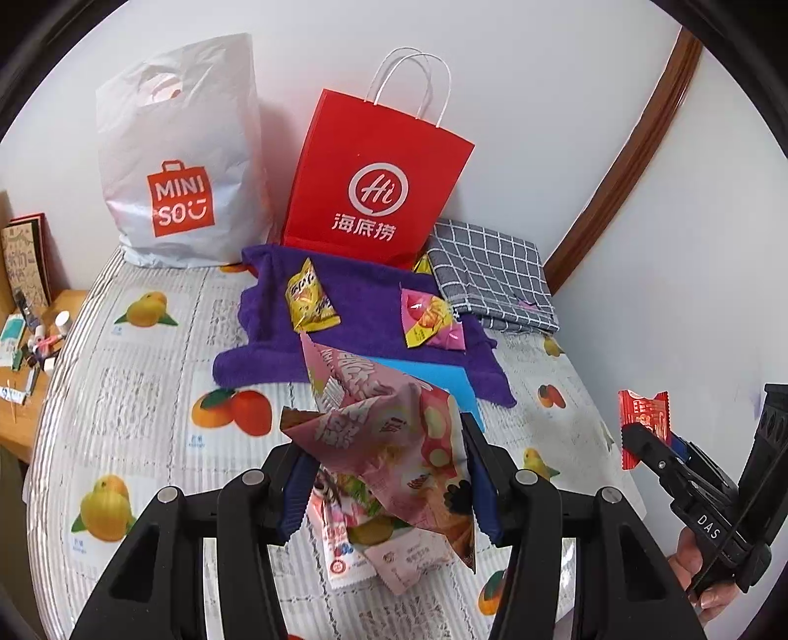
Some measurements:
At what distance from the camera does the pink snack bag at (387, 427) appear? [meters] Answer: 0.085
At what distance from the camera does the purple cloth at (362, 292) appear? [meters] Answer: 0.461
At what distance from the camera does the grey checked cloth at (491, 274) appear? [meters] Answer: 0.572
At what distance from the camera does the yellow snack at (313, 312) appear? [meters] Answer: 0.356
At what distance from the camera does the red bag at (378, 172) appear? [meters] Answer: 0.363
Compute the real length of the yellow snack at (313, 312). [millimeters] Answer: 76
